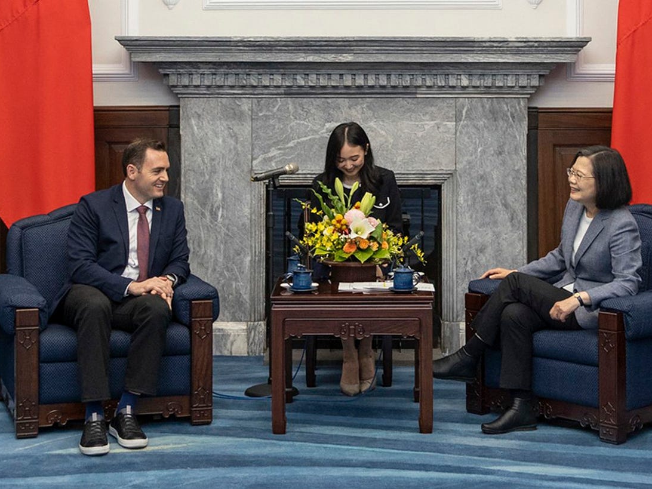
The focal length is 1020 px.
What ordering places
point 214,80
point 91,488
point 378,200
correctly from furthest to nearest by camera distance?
point 214,80 > point 378,200 > point 91,488

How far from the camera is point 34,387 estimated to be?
13.1ft

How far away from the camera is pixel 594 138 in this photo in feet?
19.3

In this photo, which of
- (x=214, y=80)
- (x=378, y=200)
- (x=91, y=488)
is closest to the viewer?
(x=91, y=488)

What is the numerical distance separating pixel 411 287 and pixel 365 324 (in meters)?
0.25

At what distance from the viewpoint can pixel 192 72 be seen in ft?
18.9

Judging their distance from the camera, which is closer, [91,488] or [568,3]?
[91,488]

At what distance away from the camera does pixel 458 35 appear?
19.0 ft

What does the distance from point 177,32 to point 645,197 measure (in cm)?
278

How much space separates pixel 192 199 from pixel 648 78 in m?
2.63

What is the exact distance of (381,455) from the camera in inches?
147

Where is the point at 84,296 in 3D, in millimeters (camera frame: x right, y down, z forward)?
(-952, 205, 4056)

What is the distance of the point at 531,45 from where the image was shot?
5592 millimetres

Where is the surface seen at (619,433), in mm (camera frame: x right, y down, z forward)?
(1116, 720, 3841)

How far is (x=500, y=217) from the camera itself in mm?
5820

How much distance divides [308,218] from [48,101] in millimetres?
1647

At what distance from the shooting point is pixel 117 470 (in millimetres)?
3585

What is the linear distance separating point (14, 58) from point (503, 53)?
2.67 meters

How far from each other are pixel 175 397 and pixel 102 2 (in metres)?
2.75

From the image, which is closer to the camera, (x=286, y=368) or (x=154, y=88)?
(x=286, y=368)

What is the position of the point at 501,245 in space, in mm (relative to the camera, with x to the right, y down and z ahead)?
(1006, 7, 5819)

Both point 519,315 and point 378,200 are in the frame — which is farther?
point 378,200

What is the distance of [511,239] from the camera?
229 inches
